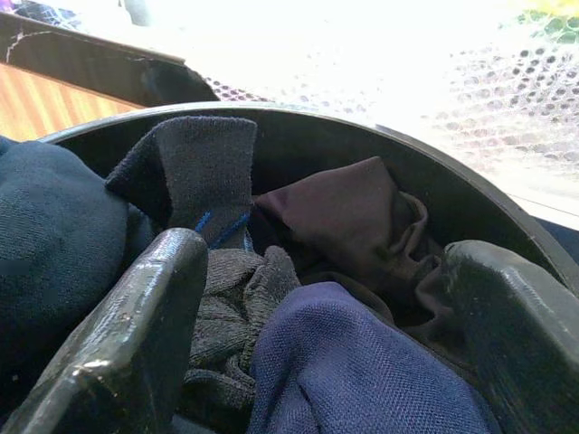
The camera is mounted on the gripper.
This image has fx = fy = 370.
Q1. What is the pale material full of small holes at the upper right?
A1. It is a white mesh or netting.

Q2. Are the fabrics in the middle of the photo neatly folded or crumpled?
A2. They are crumpled and bunched together.

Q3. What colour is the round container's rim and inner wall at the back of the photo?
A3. Black

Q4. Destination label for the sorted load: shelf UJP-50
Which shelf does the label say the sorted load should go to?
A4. The load should go to shelf UJP-50.

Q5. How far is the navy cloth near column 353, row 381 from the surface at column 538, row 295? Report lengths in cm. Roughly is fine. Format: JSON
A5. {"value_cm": 4}

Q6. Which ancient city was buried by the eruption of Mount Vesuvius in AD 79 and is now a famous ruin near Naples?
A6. Pompeii

